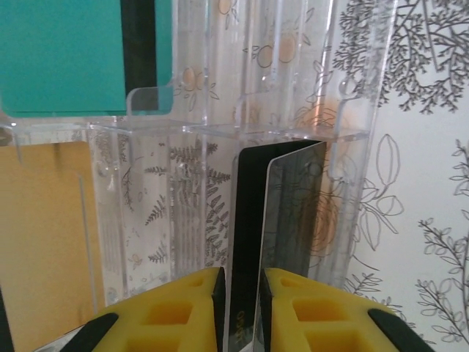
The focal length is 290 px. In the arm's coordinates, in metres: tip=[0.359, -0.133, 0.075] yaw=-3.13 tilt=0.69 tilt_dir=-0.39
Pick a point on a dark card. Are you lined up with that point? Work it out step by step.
Dark card: pixel (249, 213)
Going straight down, the gripper lands at: (254, 271)
Offset right in the image ≈ -0.001 m
Offset up in the image ≈ 0.022 m
Image right, in the arm's axes = (cos(yaw), sin(yaw)) = (cos(-3.13), sin(-3.13)) = (-1.000, -0.012)
Image up, in the arm's axes = (-sin(yaw), cos(yaw)) = (0.012, -1.000)
Move = offset right × image right + offset up × image up = -0.001 × (-1.000, -0.012) + 0.022 × (0.012, -1.000) = (0.001, -0.022) m
Target = tip + move = (0.359, -0.133) + (0.001, -0.022) = (0.360, -0.155) m
Distance to move = √(0.001² + (-0.022)²) = 0.022 m
Lined up (within 0.02 m)? 0.022 ≥ 0.02, so no
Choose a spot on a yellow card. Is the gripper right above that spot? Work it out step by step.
Yellow card: pixel (44, 221)
Going straight down, the gripper lands at: (254, 271)
Offset right in the image ≈ -0.070 m
Offset up in the image ≈ 0.016 m
Image right, in the arm's axes = (cos(yaw), sin(yaw)) = (cos(-3.13), sin(-3.13)) = (-1.000, -0.012)
Image up, in the arm's axes = (-sin(yaw), cos(yaw)) = (0.012, -1.000)
Move = offset right × image right + offset up × image up = -0.070 × (-1.000, -0.012) + 0.016 × (0.012, -1.000) = (0.070, -0.015) m
Target = tip + move = (0.359, -0.133) + (0.070, -0.015) = (0.429, -0.148) m
Distance to move = √(0.070² + (-0.015)²) = 0.072 m
Lined up (within 0.02 m)? 0.072 ≥ 0.02, so no
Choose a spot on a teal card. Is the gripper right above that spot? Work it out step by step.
Teal card: pixel (66, 51)
Going straight down, the gripper lands at: (254, 271)
Offset right in the image ≈ -0.043 m
Offset up in the image ≈ 0.074 m
Image right, in the arm's axes = (cos(yaw), sin(yaw)) = (cos(-3.13), sin(-3.13)) = (-1.000, -0.012)
Image up, in the arm's axes = (-sin(yaw), cos(yaw)) = (0.012, -1.000)
Move = offset right × image right + offset up × image up = -0.043 × (-1.000, -0.012) + 0.074 × (0.012, -1.000) = (0.044, -0.073) m
Target = tip + move = (0.359, -0.133) + (0.044, -0.073) = (0.403, -0.206) m
Distance to move = √(0.044² + (-0.073)²) = 0.085 m
Lined up (within 0.02 m)? 0.085 ≥ 0.02, so no
